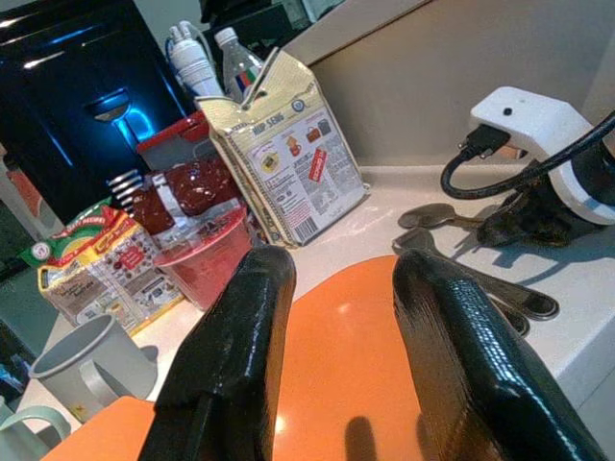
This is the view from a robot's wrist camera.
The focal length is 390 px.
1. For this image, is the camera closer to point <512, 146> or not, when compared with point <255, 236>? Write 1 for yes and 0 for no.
1
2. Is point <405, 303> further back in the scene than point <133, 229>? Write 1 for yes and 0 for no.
0
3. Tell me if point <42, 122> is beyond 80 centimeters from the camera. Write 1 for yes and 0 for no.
0
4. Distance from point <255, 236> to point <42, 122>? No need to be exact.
About 36 centimeters.
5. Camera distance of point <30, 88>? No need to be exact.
About 56 centimeters.
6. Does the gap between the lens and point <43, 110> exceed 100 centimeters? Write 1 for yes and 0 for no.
0
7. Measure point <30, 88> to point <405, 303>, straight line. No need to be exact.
About 67 centimeters.
